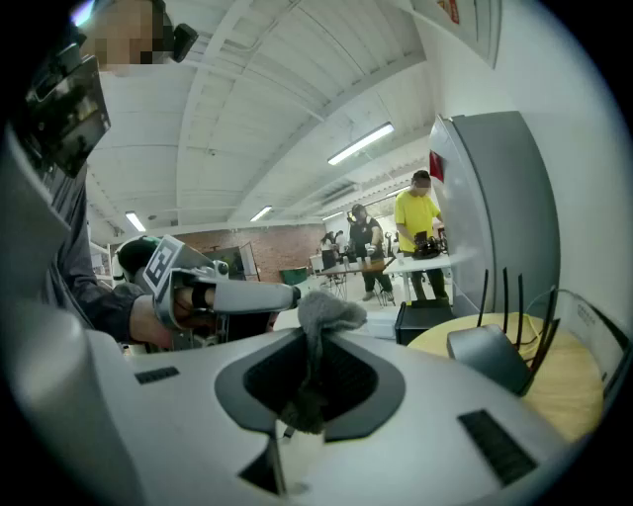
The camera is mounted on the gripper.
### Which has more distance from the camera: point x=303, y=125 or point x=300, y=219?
Point x=300, y=219

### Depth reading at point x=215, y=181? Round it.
2.5 metres

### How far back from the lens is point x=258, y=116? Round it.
1.5 metres

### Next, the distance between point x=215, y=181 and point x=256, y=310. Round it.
3.4 metres

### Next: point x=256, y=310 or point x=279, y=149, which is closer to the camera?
Point x=256, y=310

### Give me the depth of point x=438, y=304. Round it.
0.9 metres

